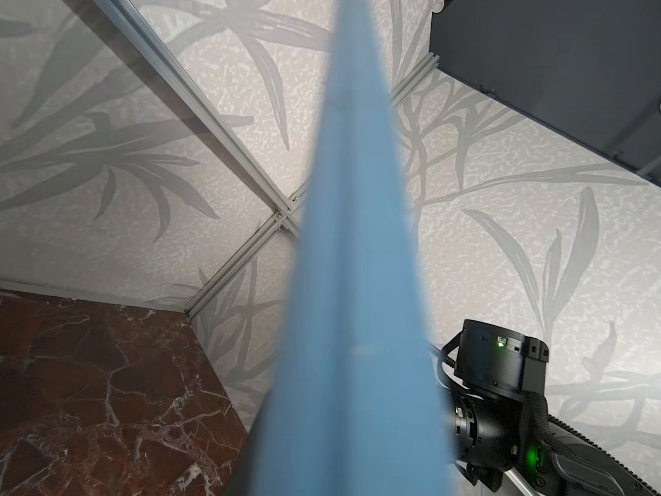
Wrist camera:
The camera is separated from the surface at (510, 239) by 65.5 centimetres.
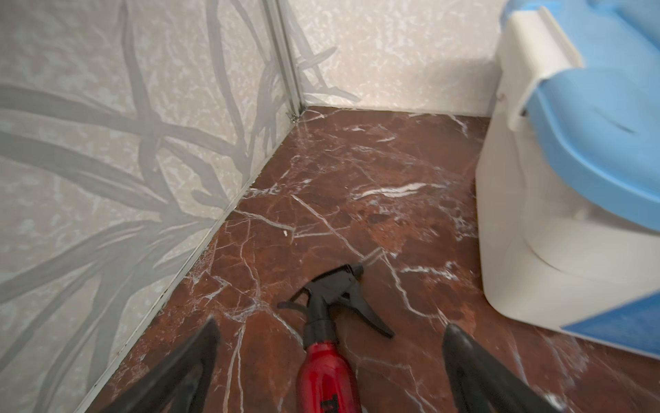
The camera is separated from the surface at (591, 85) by 10.0 centimetres.
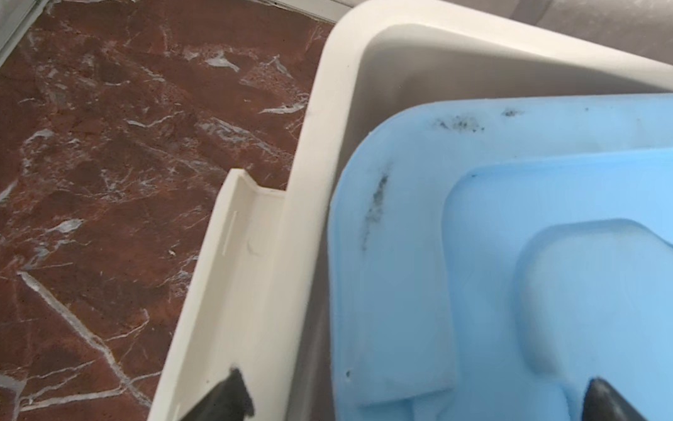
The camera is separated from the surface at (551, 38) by 15.6 centimetres.
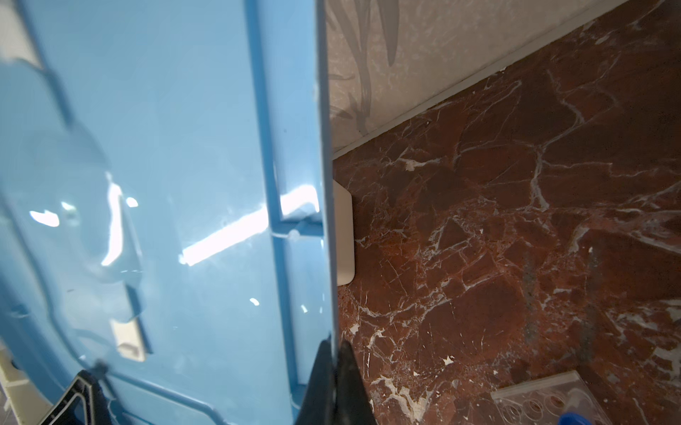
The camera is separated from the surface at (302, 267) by 9.1 centimetres.
